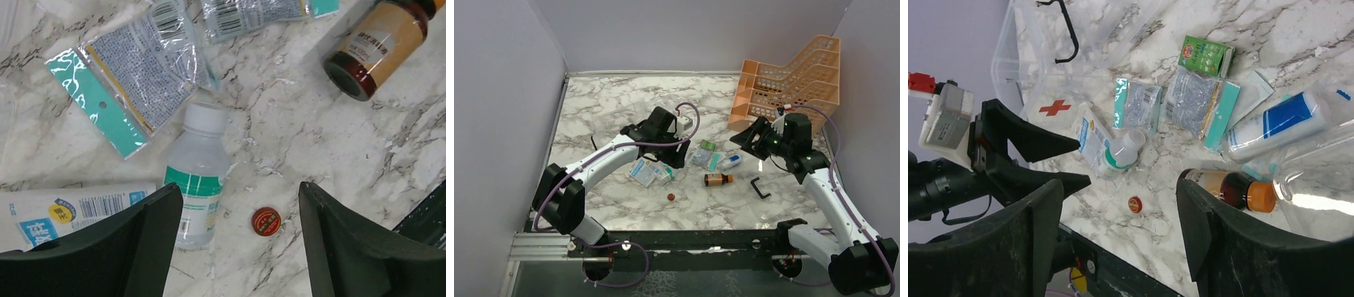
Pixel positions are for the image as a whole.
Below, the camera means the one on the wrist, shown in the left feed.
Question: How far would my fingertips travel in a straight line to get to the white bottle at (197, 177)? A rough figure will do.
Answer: Distance is 0.06 meters.

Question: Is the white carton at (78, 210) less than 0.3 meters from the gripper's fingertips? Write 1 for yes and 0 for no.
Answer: 1

